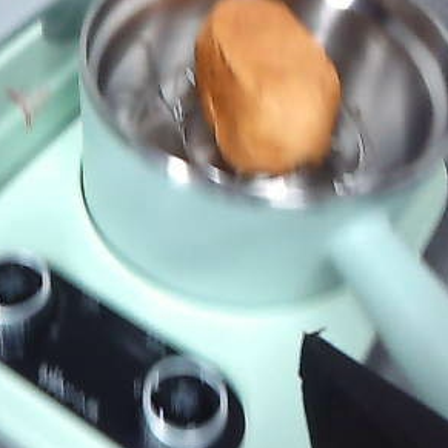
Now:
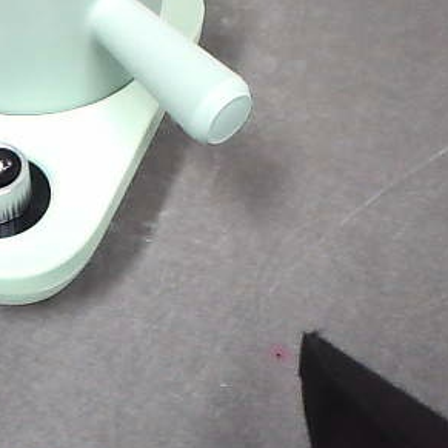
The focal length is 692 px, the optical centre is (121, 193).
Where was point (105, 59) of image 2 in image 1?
[331, 270]
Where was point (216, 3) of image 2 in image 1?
hidden
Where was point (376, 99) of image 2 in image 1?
out of view
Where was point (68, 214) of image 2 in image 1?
out of view
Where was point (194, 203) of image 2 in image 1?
hidden
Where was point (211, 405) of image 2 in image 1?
out of view
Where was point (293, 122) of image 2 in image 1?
out of view
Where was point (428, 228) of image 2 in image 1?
out of view
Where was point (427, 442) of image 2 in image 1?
on the gripper
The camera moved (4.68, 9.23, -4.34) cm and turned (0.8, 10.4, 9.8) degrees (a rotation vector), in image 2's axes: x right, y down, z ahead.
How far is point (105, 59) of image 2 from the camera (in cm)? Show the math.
In image 1: (331, 270)
Lens distortion: small
Corrected for the turn = (331, 270) rotated by (-0.8, -10.4, -9.8) degrees = (211, 252)
Shift in y = 252 - 59 = 193 px
Pixels from centre = 252 - 193 = 59 px
Depth = (focal length * move down - pixels from centre * move ahead) / shift = (692 * 9.23 - 59 * (-4.34)) / 193 = (6387.16 - (-256.06)) / 193 = 6643.22 / 193 = 34.4 cm
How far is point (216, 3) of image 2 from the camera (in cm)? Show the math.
In image 1: hidden, so can't triangulate
Estimated depth ~ 52.4 cm
